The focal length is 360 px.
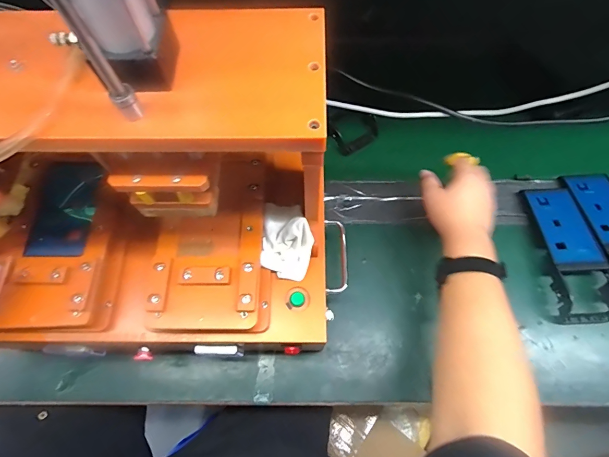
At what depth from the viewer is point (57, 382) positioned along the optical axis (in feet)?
1.67

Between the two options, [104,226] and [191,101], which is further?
[104,226]

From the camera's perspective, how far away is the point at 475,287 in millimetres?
382

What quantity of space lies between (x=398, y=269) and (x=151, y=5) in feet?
1.48

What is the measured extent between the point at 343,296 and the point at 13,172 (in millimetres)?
416

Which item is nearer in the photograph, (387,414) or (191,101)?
(191,101)

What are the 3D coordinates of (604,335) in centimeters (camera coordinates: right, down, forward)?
(43.1, 15.4, 52.0)

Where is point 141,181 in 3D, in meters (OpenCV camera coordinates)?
(-0.122, -0.035, 0.271)

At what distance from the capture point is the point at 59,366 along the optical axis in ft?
1.69

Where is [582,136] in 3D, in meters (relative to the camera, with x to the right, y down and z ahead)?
(0.590, -0.195, 0.769)

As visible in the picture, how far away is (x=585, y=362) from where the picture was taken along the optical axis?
505mm

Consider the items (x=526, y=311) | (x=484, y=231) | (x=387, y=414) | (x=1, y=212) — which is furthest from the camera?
(x=387, y=414)

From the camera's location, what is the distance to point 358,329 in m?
0.53

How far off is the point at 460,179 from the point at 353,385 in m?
0.31

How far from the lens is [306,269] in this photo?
0.43 metres

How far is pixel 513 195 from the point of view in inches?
23.40

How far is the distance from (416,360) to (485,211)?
22.0 cm

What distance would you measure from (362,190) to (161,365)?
15.93 inches

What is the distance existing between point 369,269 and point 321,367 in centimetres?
15.8

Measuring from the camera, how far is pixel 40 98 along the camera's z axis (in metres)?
0.24

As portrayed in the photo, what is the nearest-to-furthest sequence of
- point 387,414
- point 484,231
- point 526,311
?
1. point 484,231
2. point 526,311
3. point 387,414

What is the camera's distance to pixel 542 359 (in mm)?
508

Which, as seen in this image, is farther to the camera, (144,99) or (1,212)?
(1,212)
